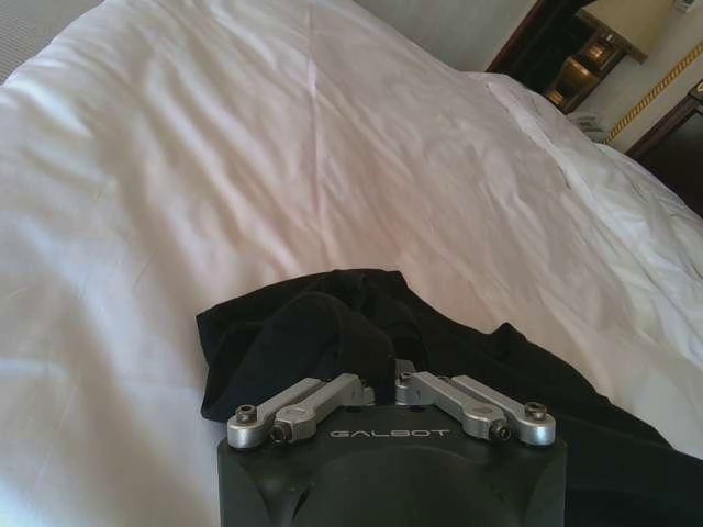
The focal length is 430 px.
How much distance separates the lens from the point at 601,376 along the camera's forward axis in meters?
0.552

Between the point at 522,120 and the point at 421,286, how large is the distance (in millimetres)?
1204

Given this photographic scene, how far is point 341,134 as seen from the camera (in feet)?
1.961

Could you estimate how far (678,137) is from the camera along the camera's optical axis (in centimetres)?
197.3

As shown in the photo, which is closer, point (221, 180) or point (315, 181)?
point (221, 180)

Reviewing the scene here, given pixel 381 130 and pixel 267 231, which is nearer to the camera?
pixel 267 231

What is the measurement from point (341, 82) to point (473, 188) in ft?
0.971

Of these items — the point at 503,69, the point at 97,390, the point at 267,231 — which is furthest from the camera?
the point at 503,69

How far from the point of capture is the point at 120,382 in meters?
0.237

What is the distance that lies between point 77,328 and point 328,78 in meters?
0.611

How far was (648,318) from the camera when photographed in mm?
779

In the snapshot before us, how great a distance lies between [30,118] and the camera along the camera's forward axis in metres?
0.340

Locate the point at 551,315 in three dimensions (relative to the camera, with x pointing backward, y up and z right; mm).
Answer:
(-609, -66, 279)

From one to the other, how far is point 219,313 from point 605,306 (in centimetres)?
67.4

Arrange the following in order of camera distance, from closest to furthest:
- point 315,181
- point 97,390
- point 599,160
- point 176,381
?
point 97,390 < point 176,381 < point 315,181 < point 599,160

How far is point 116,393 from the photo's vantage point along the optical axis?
0.763ft

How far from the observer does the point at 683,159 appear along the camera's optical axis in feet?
6.324

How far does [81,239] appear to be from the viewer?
11.10 inches

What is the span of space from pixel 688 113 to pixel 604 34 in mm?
642

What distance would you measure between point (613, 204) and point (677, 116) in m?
1.337

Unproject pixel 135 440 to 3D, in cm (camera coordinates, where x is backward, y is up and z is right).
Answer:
(-22.2, -8.9, -11.3)

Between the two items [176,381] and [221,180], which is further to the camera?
[221,180]

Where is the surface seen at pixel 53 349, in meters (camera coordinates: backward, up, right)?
(-0.229, -0.043, -0.161)
